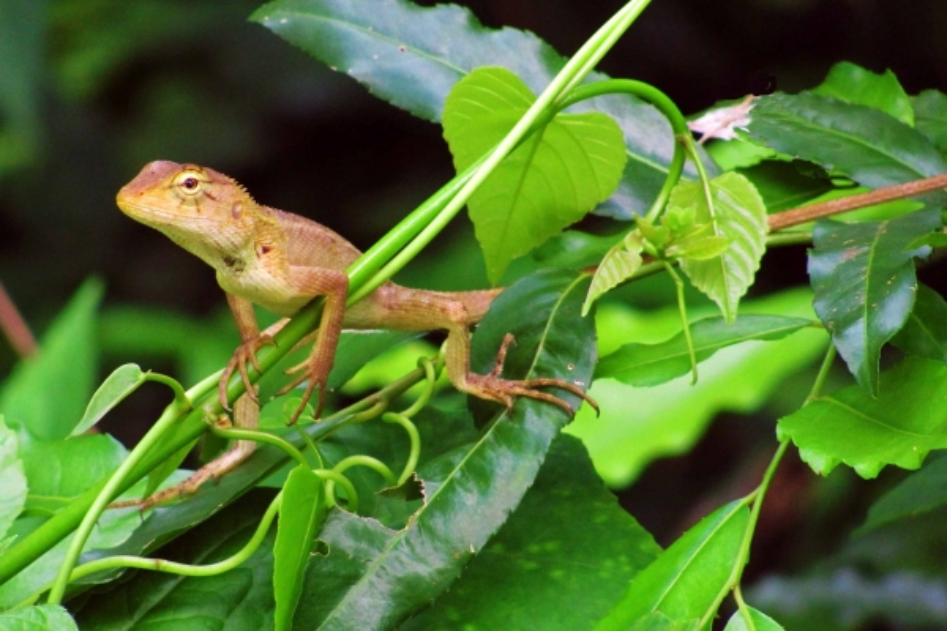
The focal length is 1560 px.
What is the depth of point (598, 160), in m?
0.35
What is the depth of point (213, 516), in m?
0.35
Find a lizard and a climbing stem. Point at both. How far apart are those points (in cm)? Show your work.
Lizard: pixel (292, 280), depth ≈ 37.3 cm
Climbing stem: pixel (185, 567), depth ≈ 32.2 cm
Offset in the image plane ≈ 6.2 cm
Depth offset = 37.3 - 32.2 = 5.1 cm
Straight-line distance = √(offset in the image plane² + depth offset²) = √(6.2² + 5.1²) = 8.0 cm
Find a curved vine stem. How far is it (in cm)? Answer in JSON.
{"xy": [767, 481], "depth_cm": 32.5}
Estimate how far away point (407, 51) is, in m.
0.39
